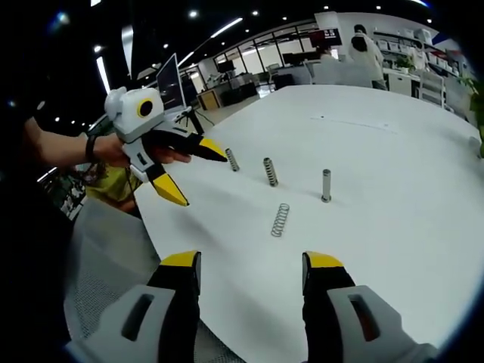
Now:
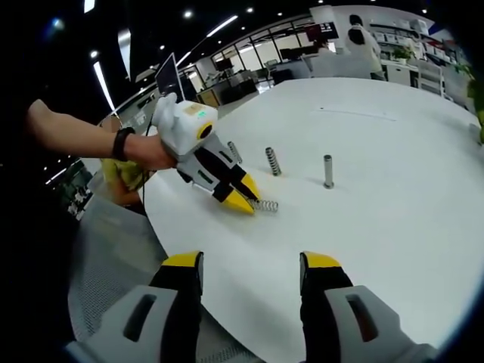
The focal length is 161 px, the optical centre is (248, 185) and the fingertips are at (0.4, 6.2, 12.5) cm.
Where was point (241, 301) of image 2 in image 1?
[237, 304]
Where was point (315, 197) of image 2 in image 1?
[313, 210]
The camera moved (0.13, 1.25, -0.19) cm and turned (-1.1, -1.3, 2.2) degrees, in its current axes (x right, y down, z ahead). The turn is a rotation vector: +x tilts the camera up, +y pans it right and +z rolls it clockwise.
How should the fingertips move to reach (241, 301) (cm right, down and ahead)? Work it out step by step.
In image 1: (237, 304)
Lens distortion: too large to triangulate
Depth by eye: about 16.2 cm
Right of the camera: about -0.9 cm
Down from the camera: about 14.5 cm
From the fingertips = (right, down, depth) - fingertips = (-0.9, 14.5, 16.2) - (0.4, 6.2, 12.5) = (-1.3, 8.3, 3.7) cm
Between the fingers? no
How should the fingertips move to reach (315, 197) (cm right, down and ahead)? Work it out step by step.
In image 1: (313, 210)
Lens distortion: small
Without the rotation = (313, 210) rotated by (1.1, 1.3, -2.2) degrees = (318, 204)
Parallax in y = 204 - 197 = 7 px, too small to triangulate
Depth by eye: about 23.5 cm
Right of the camera: about 10.4 cm
Down from the camera: about 1.9 cm
From the fingertips = (right, down, depth) - fingertips = (10.4, 1.9, 23.5) - (0.4, 6.2, 12.5) = (10.0, -4.3, 11.0) cm
Between the fingers? no
